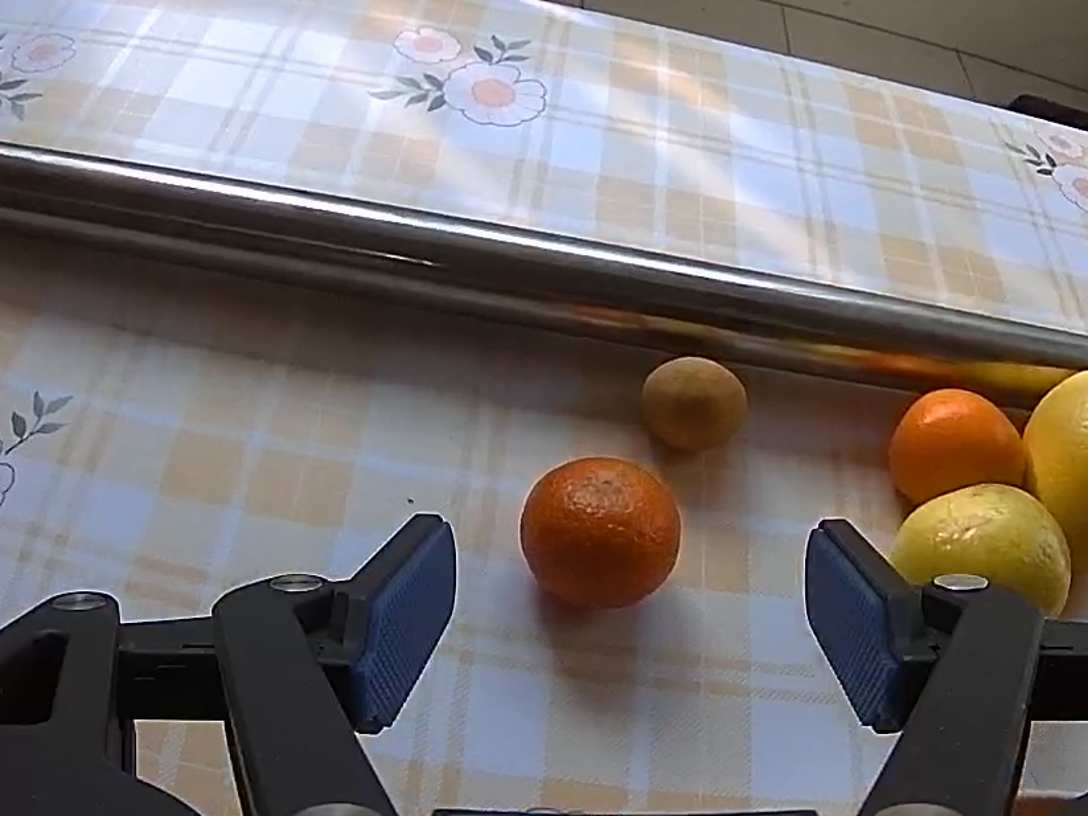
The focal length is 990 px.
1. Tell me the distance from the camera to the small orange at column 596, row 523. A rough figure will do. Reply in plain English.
Close to 0.22 m.
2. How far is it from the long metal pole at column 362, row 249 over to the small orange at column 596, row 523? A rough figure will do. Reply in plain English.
Approximately 0.11 m.
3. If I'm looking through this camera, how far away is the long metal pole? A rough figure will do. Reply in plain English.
0.27 m from the camera.
